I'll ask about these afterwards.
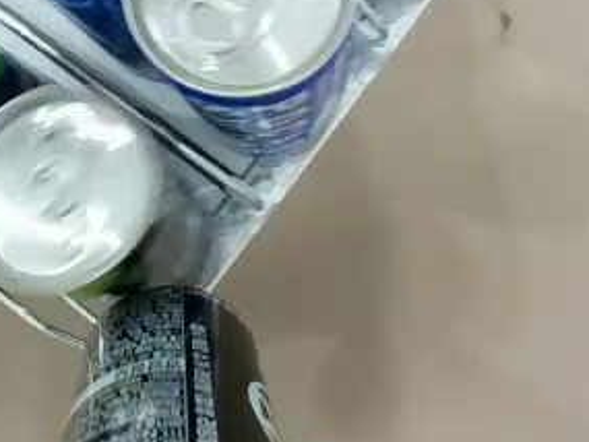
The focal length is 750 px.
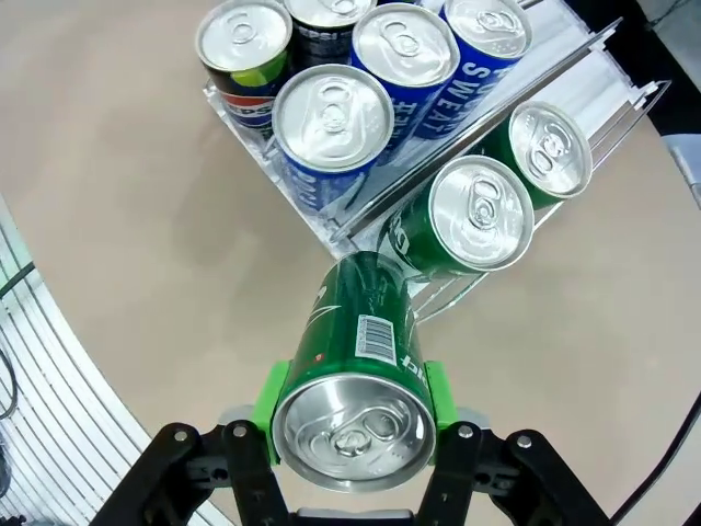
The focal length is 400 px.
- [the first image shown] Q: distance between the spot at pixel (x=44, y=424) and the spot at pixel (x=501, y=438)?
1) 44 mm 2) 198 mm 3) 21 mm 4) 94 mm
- 2) 198 mm
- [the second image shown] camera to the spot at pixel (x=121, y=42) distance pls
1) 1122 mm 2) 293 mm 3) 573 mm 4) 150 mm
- 2) 293 mm
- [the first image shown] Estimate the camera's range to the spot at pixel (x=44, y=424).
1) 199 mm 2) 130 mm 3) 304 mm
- 3) 304 mm
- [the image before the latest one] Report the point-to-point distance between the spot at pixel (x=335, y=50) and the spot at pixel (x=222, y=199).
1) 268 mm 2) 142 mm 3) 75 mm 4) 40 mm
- 2) 142 mm
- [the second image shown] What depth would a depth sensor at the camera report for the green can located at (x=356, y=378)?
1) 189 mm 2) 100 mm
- 2) 100 mm
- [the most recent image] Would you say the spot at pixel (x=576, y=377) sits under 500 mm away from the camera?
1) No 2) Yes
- 2) Yes
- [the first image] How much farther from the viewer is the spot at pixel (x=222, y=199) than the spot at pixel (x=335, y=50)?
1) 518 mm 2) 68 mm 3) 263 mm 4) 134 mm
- 4) 134 mm
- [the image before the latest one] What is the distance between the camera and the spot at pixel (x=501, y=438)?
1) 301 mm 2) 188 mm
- 1) 301 mm
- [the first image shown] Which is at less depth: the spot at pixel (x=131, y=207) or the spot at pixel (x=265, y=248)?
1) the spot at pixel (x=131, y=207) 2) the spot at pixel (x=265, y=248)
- 1) the spot at pixel (x=131, y=207)
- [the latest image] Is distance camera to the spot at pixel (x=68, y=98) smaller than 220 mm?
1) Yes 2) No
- 2) No
